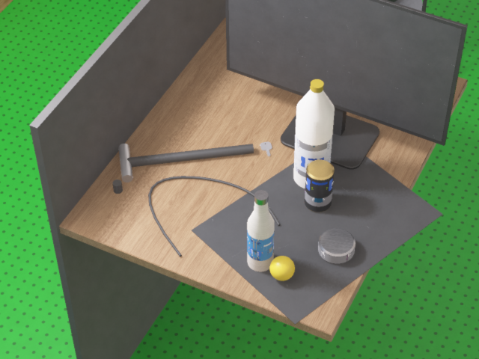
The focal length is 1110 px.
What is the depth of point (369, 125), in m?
2.865
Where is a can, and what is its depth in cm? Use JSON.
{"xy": [336, 245], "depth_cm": 256.2}
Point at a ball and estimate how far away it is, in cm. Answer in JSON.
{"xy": [282, 268], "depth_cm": 249.8}
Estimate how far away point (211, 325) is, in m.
3.479
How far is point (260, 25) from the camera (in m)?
2.697
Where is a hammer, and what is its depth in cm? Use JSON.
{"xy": [175, 157], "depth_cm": 277.6}
